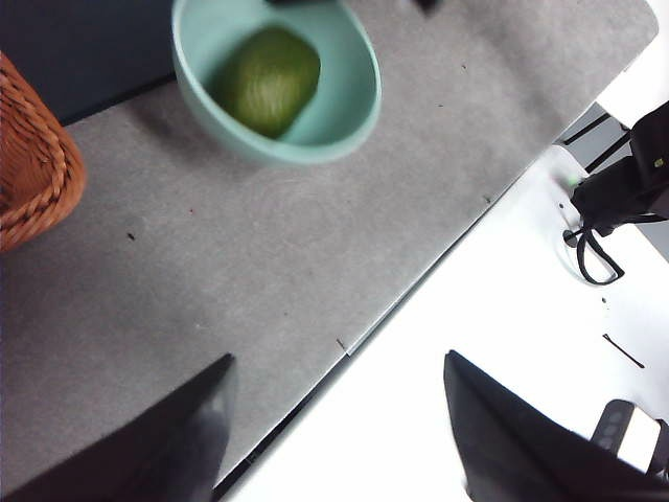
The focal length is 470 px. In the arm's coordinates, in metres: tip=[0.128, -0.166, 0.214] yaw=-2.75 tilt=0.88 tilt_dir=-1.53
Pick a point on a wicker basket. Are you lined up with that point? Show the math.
Wicker basket: at (43, 173)
Spot straight below the gripper: (219, 434)
Offset right in the image ≈ -0.113 m
Offset up in the image ≈ 0.117 m
Image right, in the arm's axes = (cos(yaw), sin(yaw)) = (cos(-2.75), sin(-2.75)) = (-0.924, -0.382)
Image up, in the arm's axes = (-sin(yaw), cos(yaw)) = (0.382, -0.924)
Move = offset right · image right + offset up · image up = -0.113 · (-0.924, -0.382) + 0.117 · (0.382, -0.924) = (0.149, -0.065) m
New position = tip + move = (0.128, -0.166) + (0.149, -0.065) = (0.277, -0.231) m
Length of the move = √(0.149² + (-0.065)²) = 0.163 m
Lined up (within 0.02 m)? 0.163 ≥ 0.02, so no
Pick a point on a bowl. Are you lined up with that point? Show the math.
Bowl: at (210, 28)
Spot straight below the gripper: (219, 434)
Offset right in the image ≈ -0.044 m
Offset up in the image ≈ 0.231 m
Image right, in the arm's axes = (cos(yaw), sin(yaw)) = (cos(-2.75), sin(-2.75)) = (-0.924, -0.382)
Image up, in the arm's axes = (-sin(yaw), cos(yaw)) = (0.382, -0.924)
Move = offset right · image right + offset up · image up = -0.044 · (-0.924, -0.382) + 0.231 · (0.382, -0.924) = (0.129, -0.197) m
New position = tip + move = (0.128, -0.166) + (0.129, -0.197) = (0.257, -0.363) m
Length of the move = √(0.129² + (-0.197)²) = 0.235 m
Lined up (within 0.02 m)? 0.235 ≥ 0.02, so no
